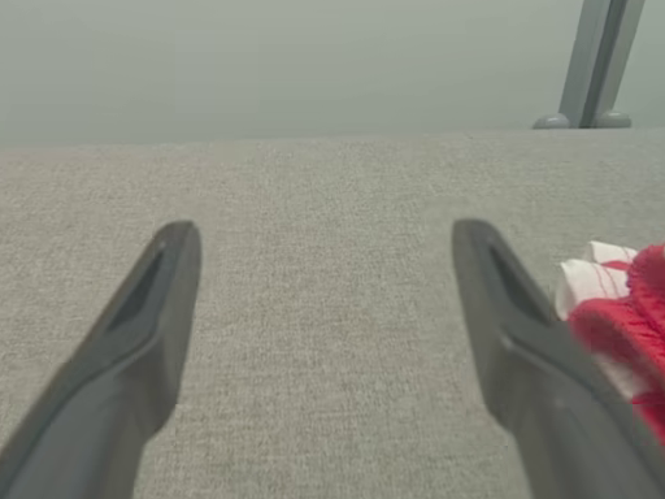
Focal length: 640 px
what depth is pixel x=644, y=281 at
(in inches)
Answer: 7.2
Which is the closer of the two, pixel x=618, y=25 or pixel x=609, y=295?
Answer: pixel x=609, y=295
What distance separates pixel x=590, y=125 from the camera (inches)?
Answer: 27.7
